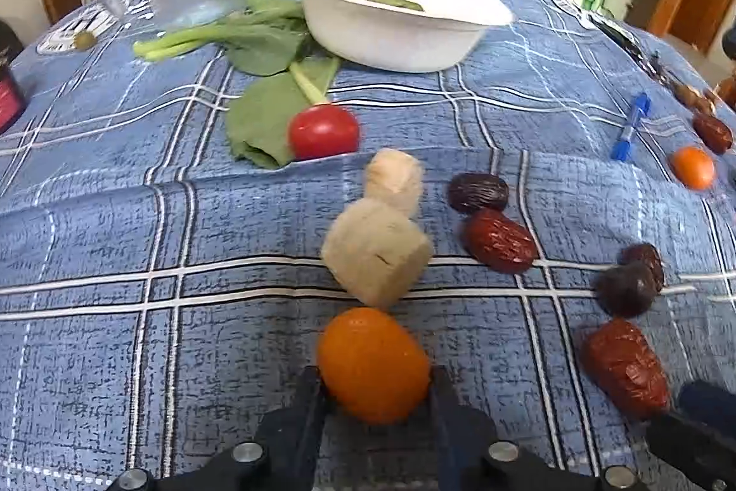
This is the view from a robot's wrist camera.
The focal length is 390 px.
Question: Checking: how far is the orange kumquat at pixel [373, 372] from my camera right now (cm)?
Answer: Maybe 10.3 centimetres.

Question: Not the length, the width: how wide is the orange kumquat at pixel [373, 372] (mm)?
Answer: The orange kumquat at pixel [373, 372]: about 35 millimetres.

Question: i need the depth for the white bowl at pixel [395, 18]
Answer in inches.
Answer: That's 6.9 inches.

